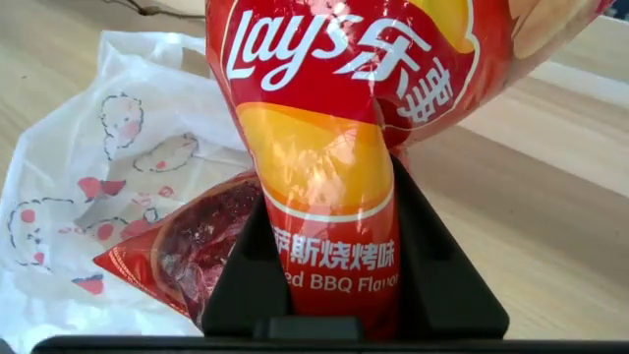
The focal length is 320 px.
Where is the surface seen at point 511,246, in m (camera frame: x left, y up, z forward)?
(-0.217, -0.076, 0.348)

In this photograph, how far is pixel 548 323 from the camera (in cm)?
29.9

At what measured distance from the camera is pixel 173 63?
1.190 feet

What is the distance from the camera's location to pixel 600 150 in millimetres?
359

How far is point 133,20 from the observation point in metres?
0.64

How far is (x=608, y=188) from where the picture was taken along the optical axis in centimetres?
37.6

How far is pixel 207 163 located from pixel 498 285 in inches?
13.54

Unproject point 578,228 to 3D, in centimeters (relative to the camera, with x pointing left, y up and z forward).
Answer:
(-31.0, -6.1, 37.0)

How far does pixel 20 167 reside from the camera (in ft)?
0.86

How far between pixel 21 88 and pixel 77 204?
31.8 cm

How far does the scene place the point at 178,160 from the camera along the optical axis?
38.7 cm

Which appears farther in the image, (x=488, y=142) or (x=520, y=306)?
(x=488, y=142)

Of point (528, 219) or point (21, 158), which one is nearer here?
point (21, 158)

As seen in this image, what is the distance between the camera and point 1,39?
1.845 ft

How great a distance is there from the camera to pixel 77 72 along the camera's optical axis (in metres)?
0.51

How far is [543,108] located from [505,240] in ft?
0.52

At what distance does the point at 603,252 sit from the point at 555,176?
98 mm

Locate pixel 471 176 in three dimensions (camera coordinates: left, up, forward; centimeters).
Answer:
(-20.2, 0.1, 40.9)

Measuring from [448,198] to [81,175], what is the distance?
1.306 ft

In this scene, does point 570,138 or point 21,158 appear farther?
point 570,138

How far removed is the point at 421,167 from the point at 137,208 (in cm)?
34.0
